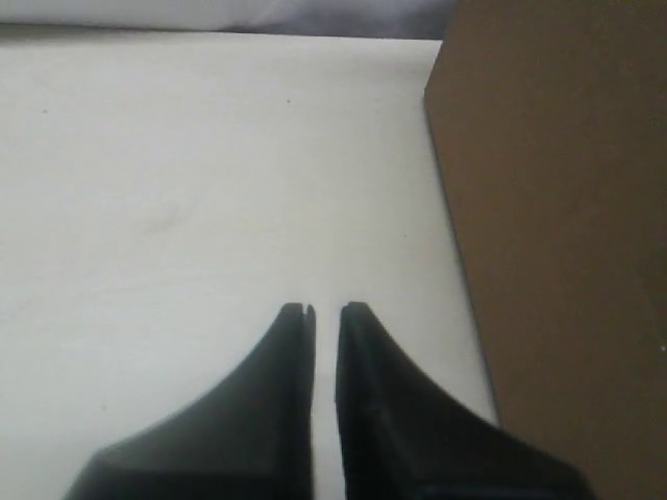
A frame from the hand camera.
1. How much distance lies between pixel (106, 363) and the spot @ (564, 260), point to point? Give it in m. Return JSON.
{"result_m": 0.177}
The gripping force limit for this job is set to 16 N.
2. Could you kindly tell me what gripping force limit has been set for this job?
The gripping force limit for this job is 16 N.
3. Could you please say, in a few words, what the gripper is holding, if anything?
Nothing; it's empty
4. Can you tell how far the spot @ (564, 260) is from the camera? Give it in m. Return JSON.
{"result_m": 0.157}
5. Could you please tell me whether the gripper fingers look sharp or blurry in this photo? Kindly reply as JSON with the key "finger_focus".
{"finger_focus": "blurry"}
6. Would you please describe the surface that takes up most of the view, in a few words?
A plain, whitish flat surface
